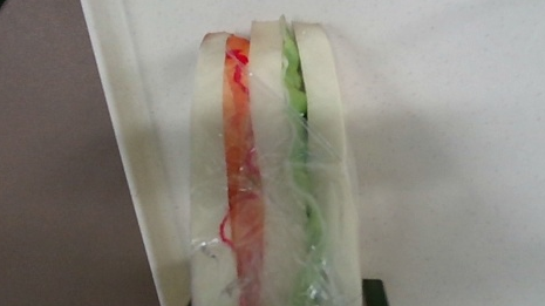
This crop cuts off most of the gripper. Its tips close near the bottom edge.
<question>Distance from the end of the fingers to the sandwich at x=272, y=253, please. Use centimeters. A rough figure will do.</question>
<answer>5 centimeters.</answer>
